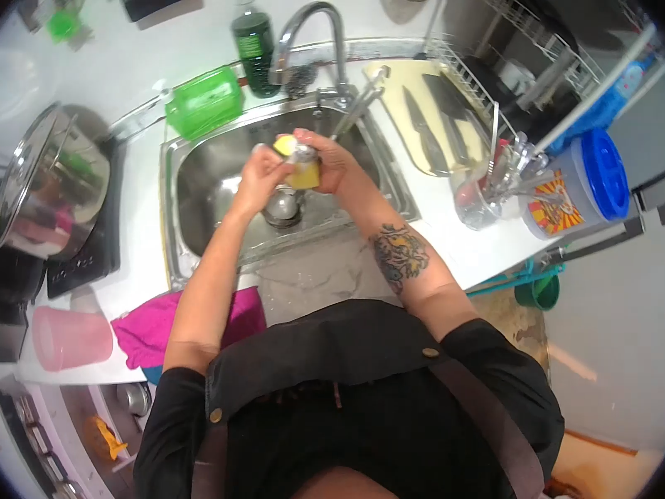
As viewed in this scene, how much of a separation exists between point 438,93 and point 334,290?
51.1cm

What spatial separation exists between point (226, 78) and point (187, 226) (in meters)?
0.355

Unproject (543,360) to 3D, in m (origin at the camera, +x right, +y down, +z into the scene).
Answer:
(1.468, 0.769, 1.201)

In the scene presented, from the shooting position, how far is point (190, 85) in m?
0.405

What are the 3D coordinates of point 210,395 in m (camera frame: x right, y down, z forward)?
(-0.115, 0.139, 0.195)

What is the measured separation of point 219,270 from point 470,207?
0.409m

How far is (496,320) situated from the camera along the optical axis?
133.1 centimetres

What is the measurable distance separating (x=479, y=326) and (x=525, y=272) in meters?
0.588

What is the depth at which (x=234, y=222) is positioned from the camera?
13.64 inches

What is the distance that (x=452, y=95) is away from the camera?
493 mm

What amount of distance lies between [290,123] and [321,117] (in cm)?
7.4

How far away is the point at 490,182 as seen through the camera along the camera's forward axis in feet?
1.194

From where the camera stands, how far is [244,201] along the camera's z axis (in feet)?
1.145

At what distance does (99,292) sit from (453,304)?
0.656m

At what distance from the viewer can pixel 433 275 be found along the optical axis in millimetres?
305

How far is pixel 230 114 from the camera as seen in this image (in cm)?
46.5

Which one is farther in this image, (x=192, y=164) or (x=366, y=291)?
(x=192, y=164)

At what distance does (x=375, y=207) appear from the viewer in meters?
0.340

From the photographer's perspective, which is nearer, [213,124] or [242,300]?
[242,300]

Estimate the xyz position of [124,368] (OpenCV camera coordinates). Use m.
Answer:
(-0.401, 0.230, 0.331)

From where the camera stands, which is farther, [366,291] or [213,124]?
[213,124]
